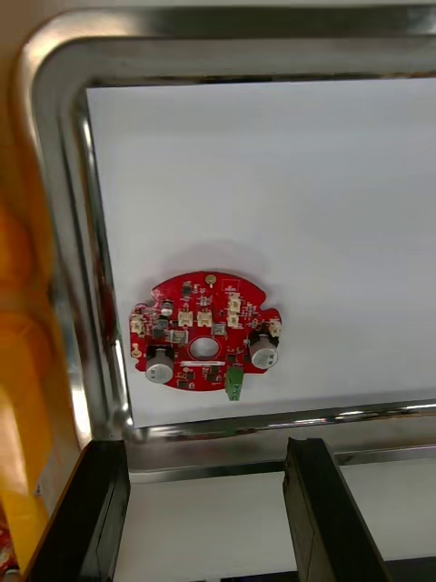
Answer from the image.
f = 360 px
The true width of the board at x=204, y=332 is 0.088m.
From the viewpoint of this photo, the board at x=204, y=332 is 0.216m away.
